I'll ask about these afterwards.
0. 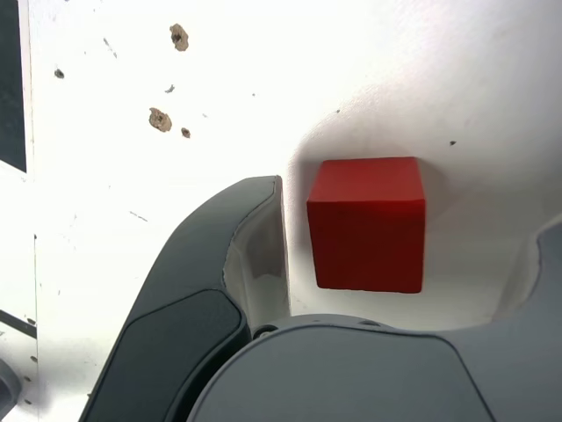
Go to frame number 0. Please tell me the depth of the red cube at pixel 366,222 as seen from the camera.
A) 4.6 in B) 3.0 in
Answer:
A
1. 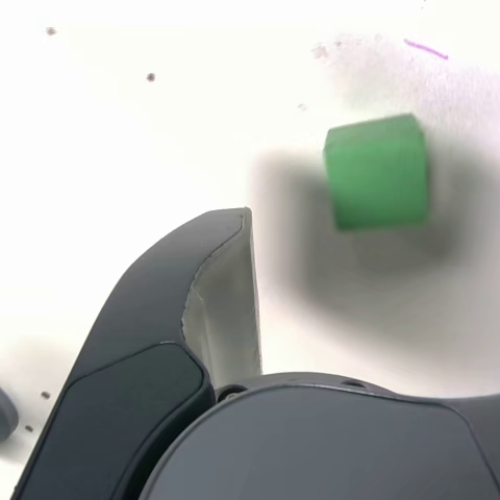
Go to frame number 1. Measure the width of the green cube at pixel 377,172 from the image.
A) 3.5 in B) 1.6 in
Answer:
B
